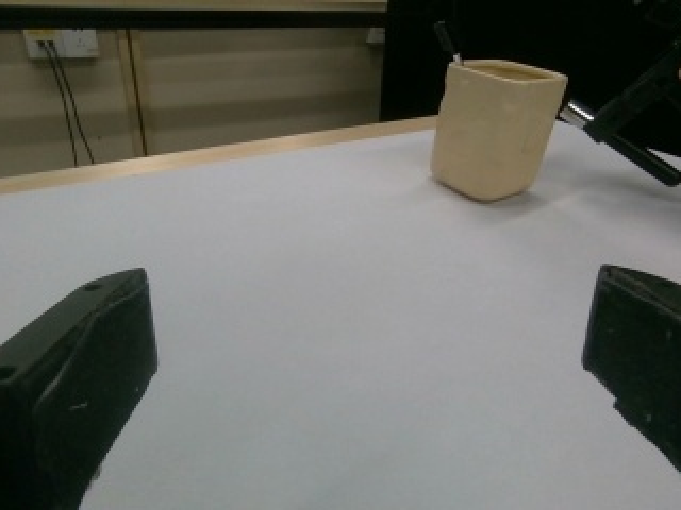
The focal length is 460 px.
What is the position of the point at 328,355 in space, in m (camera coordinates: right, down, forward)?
(-0.006, 0.054, 0.246)

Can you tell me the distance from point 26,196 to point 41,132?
1104 millimetres

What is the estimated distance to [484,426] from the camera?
8.54 inches

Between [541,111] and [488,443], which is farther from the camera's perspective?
[541,111]

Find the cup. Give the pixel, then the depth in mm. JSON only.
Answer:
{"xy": [494, 128], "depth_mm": 384}

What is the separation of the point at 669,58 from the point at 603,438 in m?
0.353

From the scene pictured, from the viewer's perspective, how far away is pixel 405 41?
136.8cm

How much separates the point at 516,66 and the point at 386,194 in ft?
0.567

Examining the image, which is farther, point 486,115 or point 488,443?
point 486,115

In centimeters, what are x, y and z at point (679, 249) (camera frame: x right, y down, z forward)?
(27.4, -0.4, 38.1)

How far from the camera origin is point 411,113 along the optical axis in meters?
1.476

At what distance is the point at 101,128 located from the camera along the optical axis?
1.347 m

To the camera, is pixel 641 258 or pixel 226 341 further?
pixel 641 258

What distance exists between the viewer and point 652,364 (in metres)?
0.078

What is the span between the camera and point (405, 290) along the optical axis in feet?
0.994

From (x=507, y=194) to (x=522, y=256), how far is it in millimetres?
93

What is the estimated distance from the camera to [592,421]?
0.740ft

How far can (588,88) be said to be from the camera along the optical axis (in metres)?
1.100
